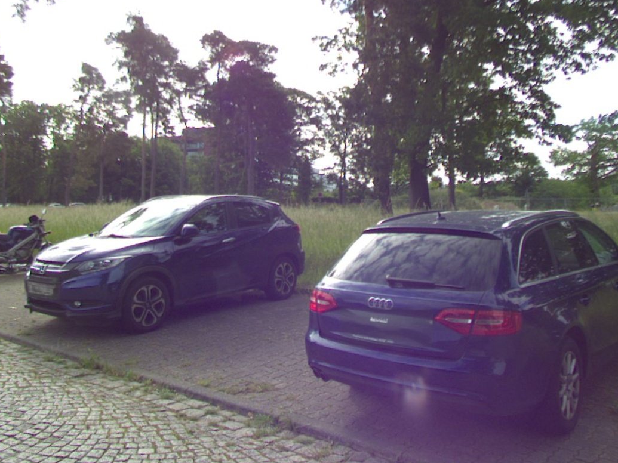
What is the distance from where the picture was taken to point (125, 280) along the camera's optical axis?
260 inches

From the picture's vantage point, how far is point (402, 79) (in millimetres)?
25224

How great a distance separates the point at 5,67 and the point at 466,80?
45.6 m

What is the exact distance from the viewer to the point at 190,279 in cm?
736

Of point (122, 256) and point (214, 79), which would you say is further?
point (214, 79)

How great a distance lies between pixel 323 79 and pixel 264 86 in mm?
25931

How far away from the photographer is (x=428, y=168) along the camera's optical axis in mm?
34137

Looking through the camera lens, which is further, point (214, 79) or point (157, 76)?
point (214, 79)

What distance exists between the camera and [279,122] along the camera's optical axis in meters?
65.2

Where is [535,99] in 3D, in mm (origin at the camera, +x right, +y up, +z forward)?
(10827, 6185, 28829)

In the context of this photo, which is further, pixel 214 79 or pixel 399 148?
pixel 214 79

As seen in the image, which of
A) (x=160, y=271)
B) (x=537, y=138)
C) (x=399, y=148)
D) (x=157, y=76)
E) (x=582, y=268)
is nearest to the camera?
(x=582, y=268)

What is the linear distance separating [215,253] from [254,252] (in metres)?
0.72

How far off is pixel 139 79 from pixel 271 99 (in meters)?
13.4

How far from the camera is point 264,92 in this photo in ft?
194

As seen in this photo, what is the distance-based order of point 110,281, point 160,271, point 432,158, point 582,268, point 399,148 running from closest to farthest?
point 582,268 → point 110,281 → point 160,271 → point 399,148 → point 432,158

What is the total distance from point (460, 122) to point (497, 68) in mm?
3288

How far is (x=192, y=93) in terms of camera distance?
66.0 meters

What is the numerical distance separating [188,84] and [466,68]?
40599 millimetres

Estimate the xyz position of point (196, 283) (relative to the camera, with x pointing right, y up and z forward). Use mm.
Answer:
(-1432, -637, 7510)

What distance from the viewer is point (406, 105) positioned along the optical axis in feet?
84.7

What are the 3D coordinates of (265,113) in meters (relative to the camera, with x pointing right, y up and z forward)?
(-4.44, 11.67, 59.50)

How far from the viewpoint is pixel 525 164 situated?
105 feet
